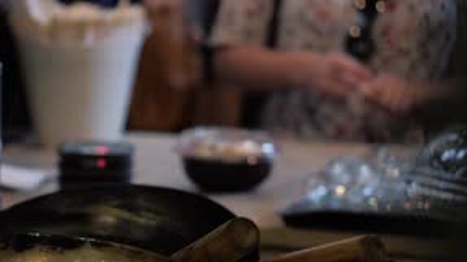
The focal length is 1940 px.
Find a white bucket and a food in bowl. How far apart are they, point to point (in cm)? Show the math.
White bucket: pixel (80, 85), depth ≈ 337.1 cm
Food in bowl: pixel (225, 158), depth ≈ 306.9 cm
Gap across the image ≈ 27.3 cm
Depth gap = 337.1 - 306.9 = 30.2 cm
Distance = √(gap across the image² + depth gap²) = √(27.3² + 30.2²) = 40.7 cm
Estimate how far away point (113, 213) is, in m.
1.987
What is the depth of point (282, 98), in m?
3.896
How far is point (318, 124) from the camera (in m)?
3.859
